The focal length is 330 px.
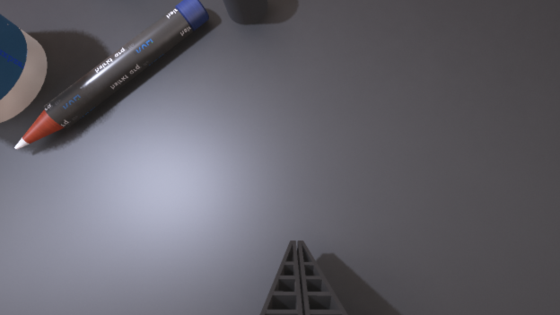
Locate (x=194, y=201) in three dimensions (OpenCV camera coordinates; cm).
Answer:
(-4.6, 2.4, 17.5)

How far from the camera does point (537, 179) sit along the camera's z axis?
6.17 inches

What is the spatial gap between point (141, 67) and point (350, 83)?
12.2 centimetres

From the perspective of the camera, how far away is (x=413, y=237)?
15.7 cm

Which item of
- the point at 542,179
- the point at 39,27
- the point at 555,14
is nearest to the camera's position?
the point at 542,179

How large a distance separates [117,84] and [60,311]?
0.410 feet

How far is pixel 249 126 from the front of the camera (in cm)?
18.3

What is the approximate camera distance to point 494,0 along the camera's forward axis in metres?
0.185

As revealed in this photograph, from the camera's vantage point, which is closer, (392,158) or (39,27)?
(392,158)

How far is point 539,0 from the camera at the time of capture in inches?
7.14

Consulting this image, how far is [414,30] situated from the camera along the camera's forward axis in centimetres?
18.6

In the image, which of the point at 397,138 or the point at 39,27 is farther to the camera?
the point at 39,27

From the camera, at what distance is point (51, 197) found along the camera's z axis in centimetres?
18.6

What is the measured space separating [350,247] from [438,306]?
4.6cm

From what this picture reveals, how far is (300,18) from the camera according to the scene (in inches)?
7.78

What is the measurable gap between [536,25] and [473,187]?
100 millimetres

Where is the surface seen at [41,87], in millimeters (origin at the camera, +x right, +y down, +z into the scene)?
(-151, -44, 208)

